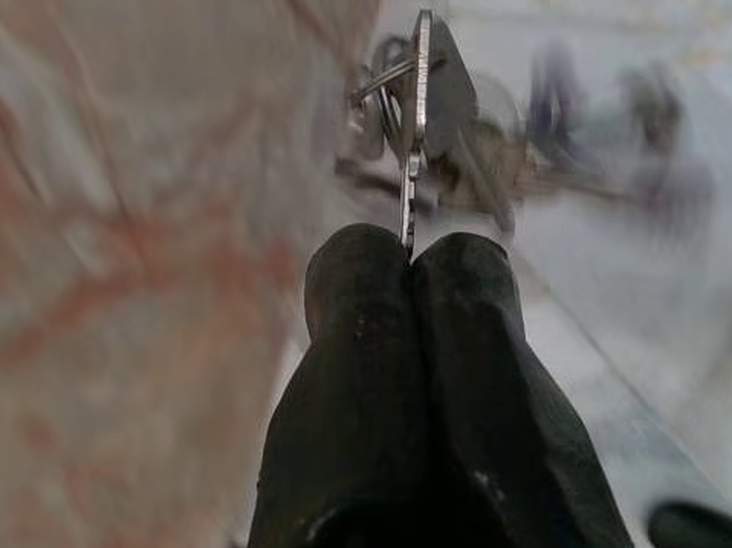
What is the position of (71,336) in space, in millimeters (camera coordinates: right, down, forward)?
(-177, 38, 368)

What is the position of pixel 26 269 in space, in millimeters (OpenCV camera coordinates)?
(-185, -2, 333)

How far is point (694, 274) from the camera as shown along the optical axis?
0.721 meters

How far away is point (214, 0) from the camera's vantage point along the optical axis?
42.9 centimetres

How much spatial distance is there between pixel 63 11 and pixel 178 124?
0.355 ft

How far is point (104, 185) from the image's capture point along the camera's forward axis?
370 millimetres

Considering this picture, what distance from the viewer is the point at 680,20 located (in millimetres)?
793

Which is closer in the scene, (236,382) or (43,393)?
(43,393)

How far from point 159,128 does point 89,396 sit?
17.8cm

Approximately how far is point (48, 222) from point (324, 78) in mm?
326

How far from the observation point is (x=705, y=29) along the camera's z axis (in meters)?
0.780

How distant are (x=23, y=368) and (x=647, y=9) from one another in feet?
2.752

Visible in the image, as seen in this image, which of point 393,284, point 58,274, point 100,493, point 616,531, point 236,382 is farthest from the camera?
point 236,382

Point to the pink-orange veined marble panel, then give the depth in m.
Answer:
(64, 217), 0.350 m

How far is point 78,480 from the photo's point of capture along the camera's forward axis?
394mm

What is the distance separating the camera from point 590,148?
791 mm

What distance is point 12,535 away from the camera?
0.356m

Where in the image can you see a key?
[419, 110]

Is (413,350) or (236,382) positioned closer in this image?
(413,350)
